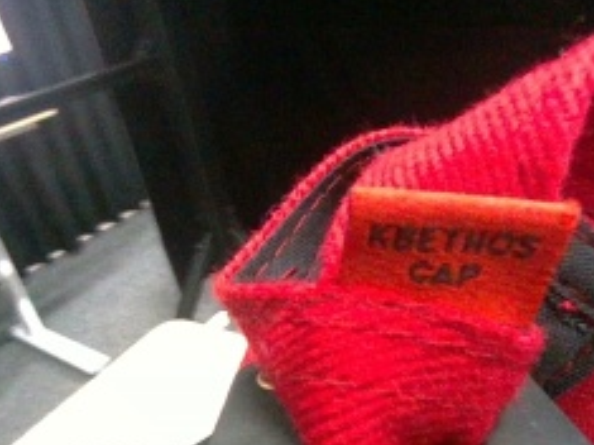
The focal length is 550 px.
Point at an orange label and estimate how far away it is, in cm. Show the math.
Pixel: (451, 249)
Endpoints: (346, 248), (557, 264)
Size in pixels = √((557 − 346)² + (264 − 248)²) = 212 px
Actual size ≈ 2.4 cm
Distance from the camera = focal length × actual size / size in pixels = 550 × 2.4 / 212 = 6.2 cm
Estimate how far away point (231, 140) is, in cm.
150.9
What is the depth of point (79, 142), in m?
2.307
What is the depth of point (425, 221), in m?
0.061
